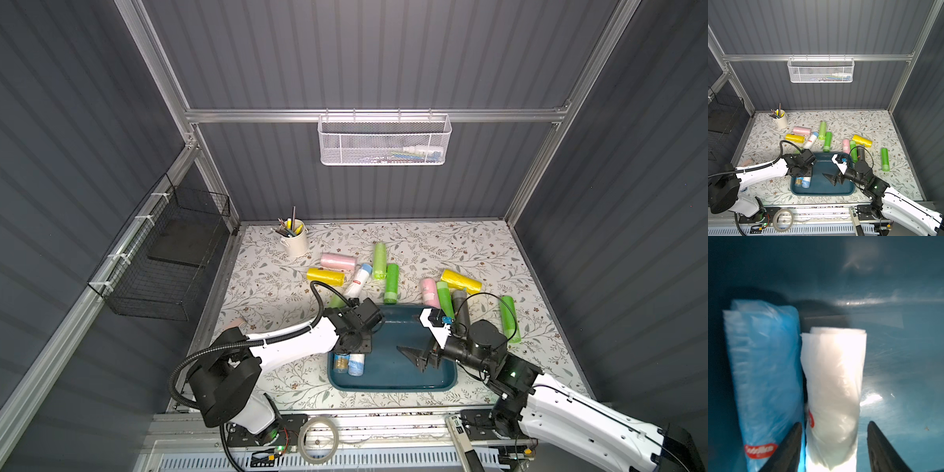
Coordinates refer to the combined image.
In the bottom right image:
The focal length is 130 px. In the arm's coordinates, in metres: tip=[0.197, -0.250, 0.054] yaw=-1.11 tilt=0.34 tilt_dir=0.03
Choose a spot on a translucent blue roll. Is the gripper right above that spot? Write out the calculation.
Translucent blue roll: at (765, 369)
Where the gripper would land: (833, 428)
Offset right in the picture ~ -0.038 m
Offset up in the picture ~ 0.047 m
Picture right, in the arm's axes = (cos(yaw), sin(yaw)) = (cos(-1.11), sin(-1.11)) = (0.445, -0.896)
Picture up, in the arm's axes = (-sin(yaw), cos(yaw)) = (0.896, 0.445)
Move = offset right * picture right + offset up * picture up = -0.038 * (0.445, -0.896) + 0.047 * (0.896, 0.445) = (0.025, 0.055) m
Goal = tip + move = (0.197, -0.250) + (0.025, 0.055) = (0.222, -0.195) m
Length of the move = sqrt(0.025**2 + 0.055**2) = 0.060 m
Lined up (within 0.02 m)? 0.060 >= 0.02, so no
